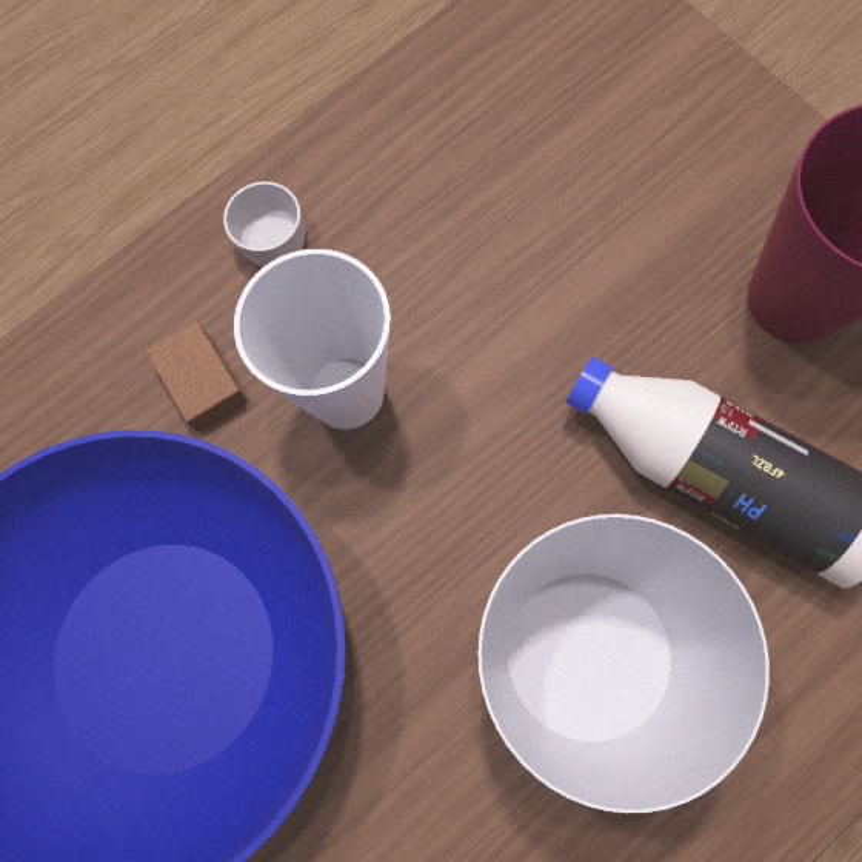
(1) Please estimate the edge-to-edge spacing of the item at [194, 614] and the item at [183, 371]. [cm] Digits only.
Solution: 4
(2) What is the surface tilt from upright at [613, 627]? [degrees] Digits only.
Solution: 90
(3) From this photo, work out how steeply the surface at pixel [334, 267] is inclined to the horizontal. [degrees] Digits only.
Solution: 83
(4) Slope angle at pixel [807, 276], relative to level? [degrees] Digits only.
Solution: 82
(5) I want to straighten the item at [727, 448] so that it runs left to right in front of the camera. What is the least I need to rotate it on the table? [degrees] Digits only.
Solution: 32
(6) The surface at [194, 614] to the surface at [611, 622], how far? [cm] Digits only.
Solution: 23
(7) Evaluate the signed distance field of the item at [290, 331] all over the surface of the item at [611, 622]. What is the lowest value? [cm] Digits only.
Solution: 11
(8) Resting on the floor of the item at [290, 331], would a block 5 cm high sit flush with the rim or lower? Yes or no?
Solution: yes
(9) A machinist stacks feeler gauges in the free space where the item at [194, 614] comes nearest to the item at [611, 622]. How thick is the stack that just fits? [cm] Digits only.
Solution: 6
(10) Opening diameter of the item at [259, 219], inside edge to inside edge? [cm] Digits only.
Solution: 4
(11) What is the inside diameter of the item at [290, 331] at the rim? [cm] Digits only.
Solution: 7
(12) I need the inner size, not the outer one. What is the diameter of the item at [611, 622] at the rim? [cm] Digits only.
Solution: 12
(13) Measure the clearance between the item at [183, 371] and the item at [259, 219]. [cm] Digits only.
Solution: 5
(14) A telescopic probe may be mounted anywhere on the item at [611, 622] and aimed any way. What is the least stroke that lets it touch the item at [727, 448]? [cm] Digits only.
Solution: 4
